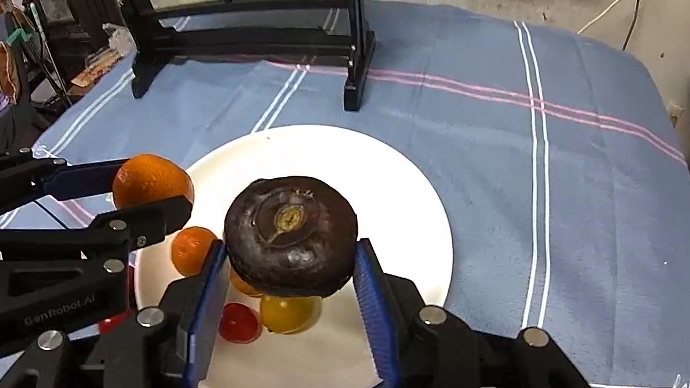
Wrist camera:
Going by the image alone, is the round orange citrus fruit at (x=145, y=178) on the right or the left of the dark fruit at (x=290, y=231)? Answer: left
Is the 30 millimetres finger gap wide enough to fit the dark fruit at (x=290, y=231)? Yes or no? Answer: no
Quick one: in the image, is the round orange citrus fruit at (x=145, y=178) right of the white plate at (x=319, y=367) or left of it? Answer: left
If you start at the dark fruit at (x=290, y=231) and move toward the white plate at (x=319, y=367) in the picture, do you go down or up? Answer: down
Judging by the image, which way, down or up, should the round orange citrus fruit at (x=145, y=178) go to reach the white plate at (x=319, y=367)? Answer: down
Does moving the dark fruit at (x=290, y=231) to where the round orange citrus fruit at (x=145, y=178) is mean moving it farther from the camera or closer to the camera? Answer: farther
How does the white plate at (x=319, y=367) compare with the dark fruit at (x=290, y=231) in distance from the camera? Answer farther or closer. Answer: farther
